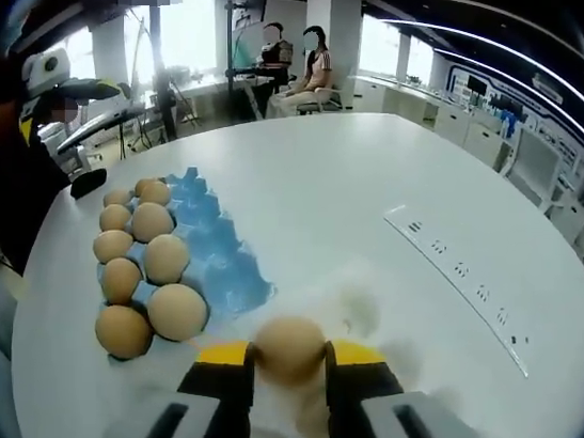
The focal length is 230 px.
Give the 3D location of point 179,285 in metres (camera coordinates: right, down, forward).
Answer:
(-0.077, 0.044, 0.135)

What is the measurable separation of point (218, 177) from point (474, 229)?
0.404 meters

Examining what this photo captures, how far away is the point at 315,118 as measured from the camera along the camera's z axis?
1.994 feet

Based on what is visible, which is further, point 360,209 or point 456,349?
point 360,209

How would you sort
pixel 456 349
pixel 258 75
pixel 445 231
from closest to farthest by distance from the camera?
pixel 456 349
pixel 445 231
pixel 258 75

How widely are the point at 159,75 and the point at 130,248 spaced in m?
0.620

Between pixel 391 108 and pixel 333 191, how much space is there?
2.939 m

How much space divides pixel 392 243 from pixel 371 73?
5483 millimetres

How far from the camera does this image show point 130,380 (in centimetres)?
8.8

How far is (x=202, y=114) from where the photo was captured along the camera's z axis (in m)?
2.270

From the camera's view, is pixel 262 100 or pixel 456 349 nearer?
pixel 456 349

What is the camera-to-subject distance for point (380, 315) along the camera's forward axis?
0.455 ft

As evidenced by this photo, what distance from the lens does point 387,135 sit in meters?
0.536

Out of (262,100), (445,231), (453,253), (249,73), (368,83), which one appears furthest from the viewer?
(368,83)

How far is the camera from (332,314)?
0.140 m

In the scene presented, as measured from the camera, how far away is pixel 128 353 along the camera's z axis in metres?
0.097

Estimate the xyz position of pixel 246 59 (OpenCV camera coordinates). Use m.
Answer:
(-0.319, -1.155, 1.296)

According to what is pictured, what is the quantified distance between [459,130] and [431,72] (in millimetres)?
4709

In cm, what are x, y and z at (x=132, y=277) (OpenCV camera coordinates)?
(-12.3, 4.2, 13.8)

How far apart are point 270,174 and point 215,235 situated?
0.165 m

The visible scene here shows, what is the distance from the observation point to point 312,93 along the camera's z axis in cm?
174.0

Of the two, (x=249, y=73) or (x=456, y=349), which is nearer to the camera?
(x=456, y=349)

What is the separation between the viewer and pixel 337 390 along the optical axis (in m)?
0.060
